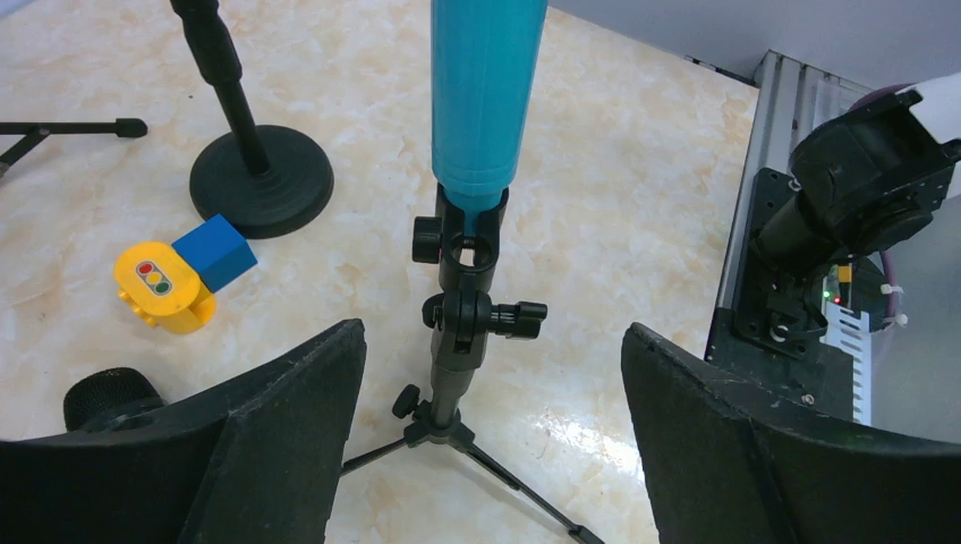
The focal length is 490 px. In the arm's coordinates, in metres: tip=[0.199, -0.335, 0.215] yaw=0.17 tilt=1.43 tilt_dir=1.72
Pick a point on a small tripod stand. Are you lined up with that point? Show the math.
Small tripod stand: pixel (461, 316)
Where the gripper would land if it went straight down: (454, 465)
Gap right in the picture ≈ -0.008 m
Gap up in the picture ≈ 0.015 m
Picture right, in the arm's axes = (cos(yaw), sin(yaw)) = (cos(0.17), sin(0.17)) = (0.986, 0.169)
Picture up, in the arm's axes = (-sin(yaw), cos(yaw)) = (-0.169, 0.986)
Move = gap right · picture right + gap up · picture up = -0.008 · (0.986, 0.169) + 0.015 · (-0.169, 0.986) = (-0.010, 0.013) m
Goal = tip + move = (0.199, -0.335) + (-0.010, 0.013) = (0.189, -0.322) m
Length of the move = √((-0.010)² + 0.013²) = 0.016 m
Lined up (within 0.02 m)? 0.016 < 0.02, so yes
